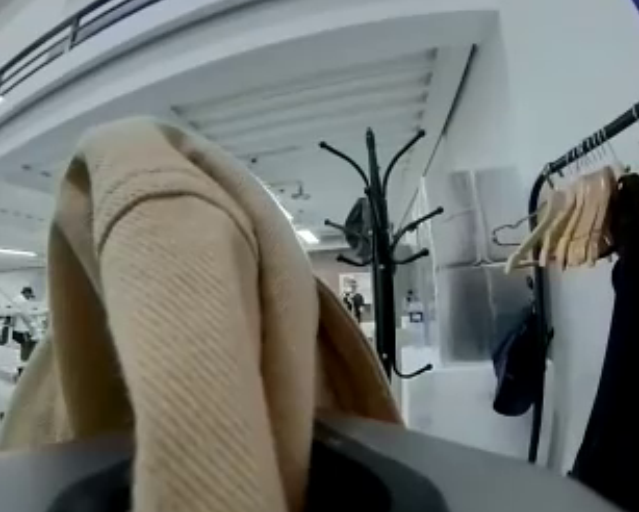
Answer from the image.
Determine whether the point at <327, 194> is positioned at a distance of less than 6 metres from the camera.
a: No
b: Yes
b
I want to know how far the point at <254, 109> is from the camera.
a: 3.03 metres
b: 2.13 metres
b
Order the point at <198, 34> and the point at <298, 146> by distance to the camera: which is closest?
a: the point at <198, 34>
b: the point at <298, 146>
a
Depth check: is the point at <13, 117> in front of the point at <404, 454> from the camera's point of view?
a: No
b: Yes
a
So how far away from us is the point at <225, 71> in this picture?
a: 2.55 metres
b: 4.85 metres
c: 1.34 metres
c
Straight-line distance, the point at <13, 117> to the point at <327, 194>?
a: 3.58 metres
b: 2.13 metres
a
